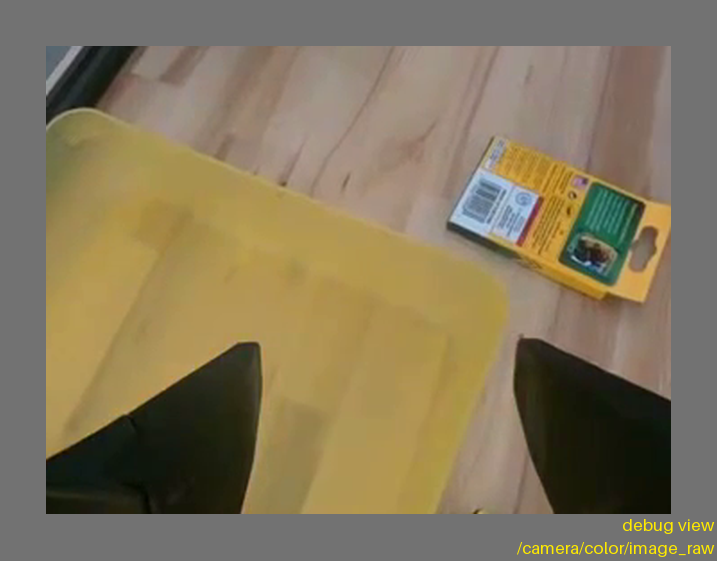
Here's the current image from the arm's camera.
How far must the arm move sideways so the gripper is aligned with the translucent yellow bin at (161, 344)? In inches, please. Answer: 4.4 inches to the left
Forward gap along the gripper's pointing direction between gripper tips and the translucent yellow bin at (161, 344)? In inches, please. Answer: 7.6 inches
